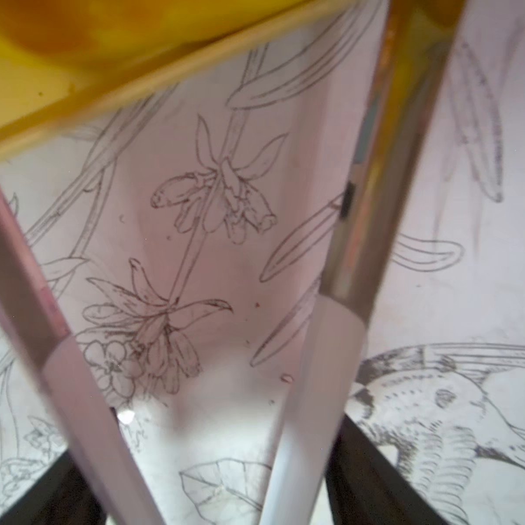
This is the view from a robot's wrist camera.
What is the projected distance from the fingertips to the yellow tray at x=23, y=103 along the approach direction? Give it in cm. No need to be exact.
roughly 3 cm
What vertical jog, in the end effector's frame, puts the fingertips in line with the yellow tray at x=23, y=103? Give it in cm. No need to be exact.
up: 9 cm
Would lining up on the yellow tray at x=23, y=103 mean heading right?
no
